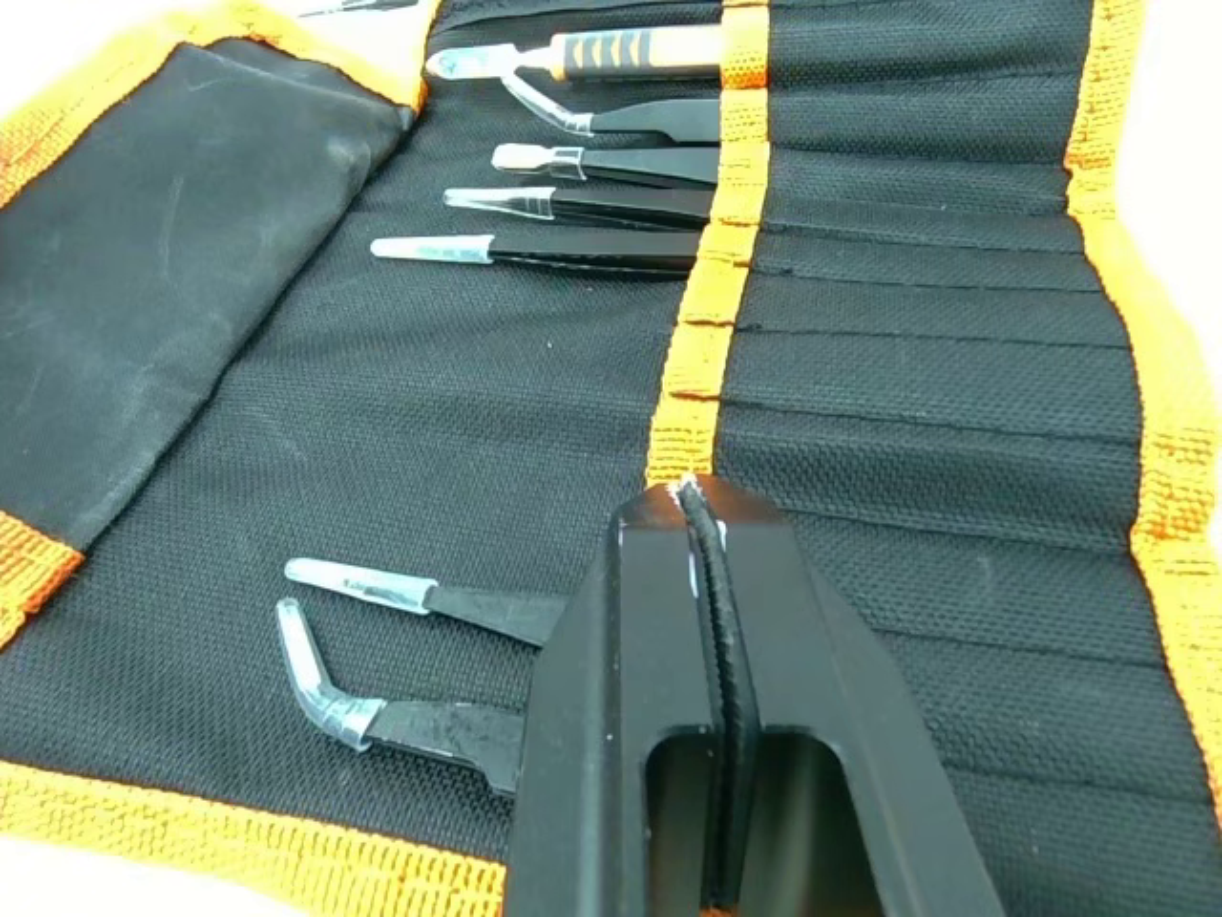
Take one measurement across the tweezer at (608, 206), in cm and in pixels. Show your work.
Real size ≈ 5.8 cm
Edge pixels: (443, 201), (708, 210)
Apparent size = √((708 - 443)² + (210 - 201)²) = 265 px
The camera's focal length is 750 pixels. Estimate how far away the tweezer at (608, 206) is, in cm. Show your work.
Depth = focal length · real size / apparent size = 750 · 5.8 / 265 = 16.4 cm
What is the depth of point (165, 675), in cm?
10.0
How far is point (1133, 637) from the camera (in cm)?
8.8
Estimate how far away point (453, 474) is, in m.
0.116
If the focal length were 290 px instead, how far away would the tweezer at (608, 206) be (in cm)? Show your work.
Depth = focal length · real size / apparent size = 290 · 5.8 / 265 = 6.3 cm
